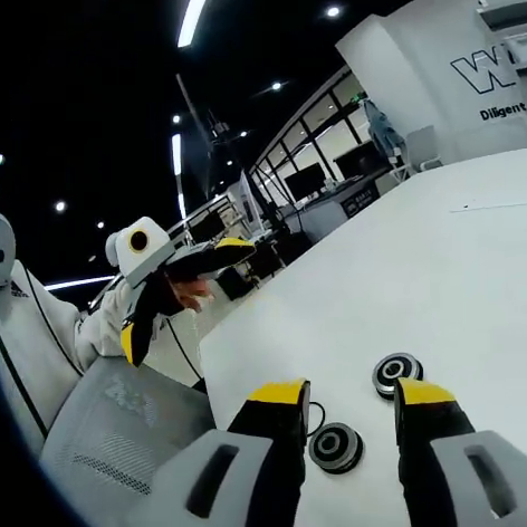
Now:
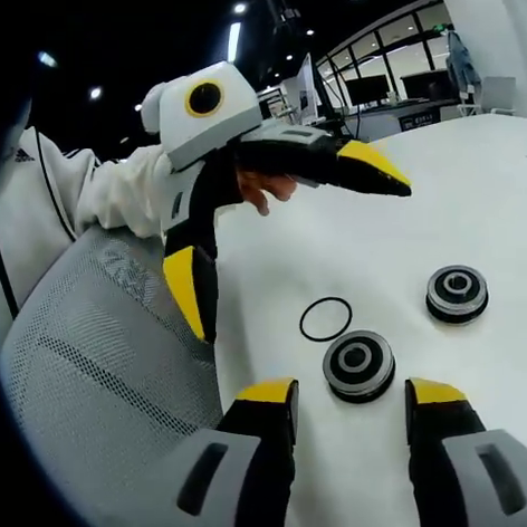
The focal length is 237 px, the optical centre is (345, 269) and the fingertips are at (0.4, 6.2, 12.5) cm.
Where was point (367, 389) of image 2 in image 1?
[343, 462]
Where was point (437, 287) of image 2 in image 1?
[379, 377]
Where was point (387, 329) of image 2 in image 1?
[349, 417]
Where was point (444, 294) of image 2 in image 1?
[385, 381]
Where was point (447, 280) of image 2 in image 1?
[384, 370]
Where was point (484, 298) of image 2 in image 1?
[418, 372]
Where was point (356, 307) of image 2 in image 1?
[326, 406]
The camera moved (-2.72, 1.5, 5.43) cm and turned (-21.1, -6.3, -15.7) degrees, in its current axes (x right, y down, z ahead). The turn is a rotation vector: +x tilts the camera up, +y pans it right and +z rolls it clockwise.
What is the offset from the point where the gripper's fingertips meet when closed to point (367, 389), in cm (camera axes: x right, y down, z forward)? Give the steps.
Match in image 1: (343, 462)
Lens distortion: too large to triangulate
Depth: about 11.4 cm
Right of the camera: about 1.2 cm
Down from the camera: about 6.4 cm
Offset = (right, down, depth) - fingertips = (1.2, 6.4, 11.4) - (0.4, 6.2, 12.5) = (0.8, 0.2, -1.1) cm
Between the fingers? yes
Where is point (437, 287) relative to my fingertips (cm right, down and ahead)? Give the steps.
Match in image 1: (379, 377)
Lens distortion: too large to triangulate
Depth: about 14.9 cm
Right of the camera: about 6.1 cm
Down from the camera: about 1.2 cm
Offset = (right, down, depth) - fingertips = (6.1, 1.2, 14.9) - (0.4, 6.2, 12.5) = (5.7, -5.0, 2.4) cm
Between the fingers? no
